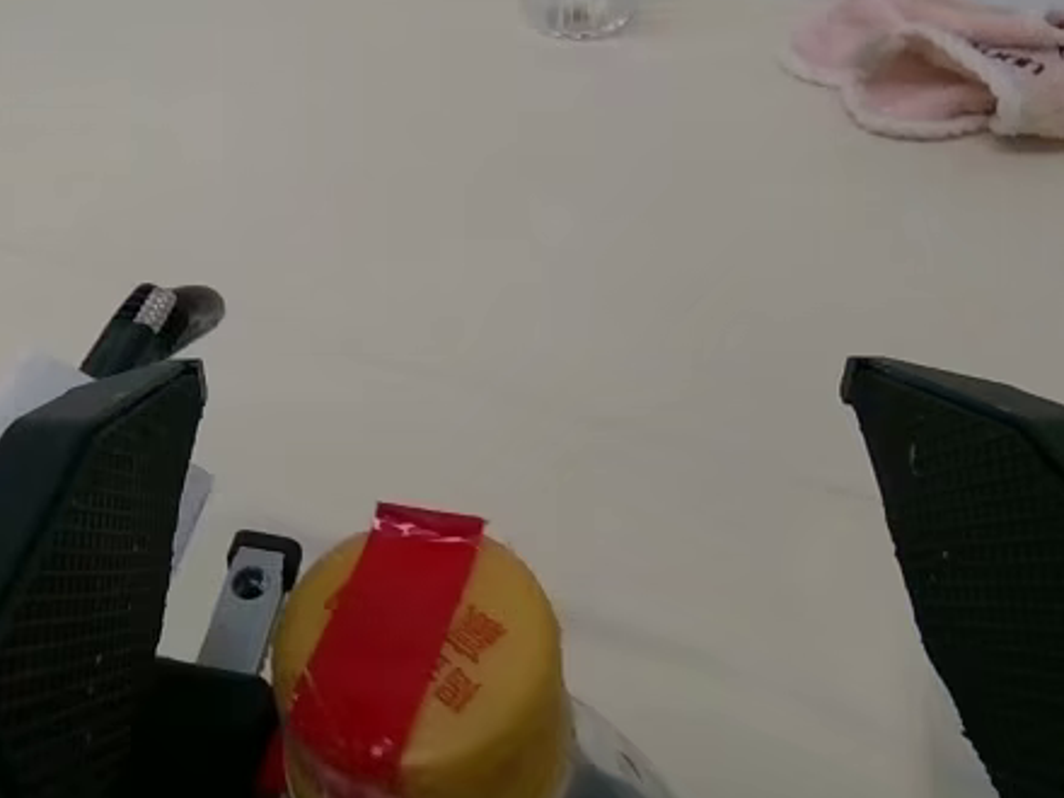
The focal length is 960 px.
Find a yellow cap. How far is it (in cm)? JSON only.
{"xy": [484, 758], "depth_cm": 8.3}
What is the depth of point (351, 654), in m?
0.090
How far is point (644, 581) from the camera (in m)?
0.287
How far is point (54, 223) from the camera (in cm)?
46.0
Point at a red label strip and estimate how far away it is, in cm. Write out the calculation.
Location: (361, 685)
Edge pixels: (334, 767), (427, 510)
Apparent size = sqrt((427 - 334)^2 + (767 - 510)^2) = 273 px
Physical size ≈ 2.7 cm
Distance from the camera = focal length * physical size / apparent size = 960 * 2.7 / 273 = 9.5 cm
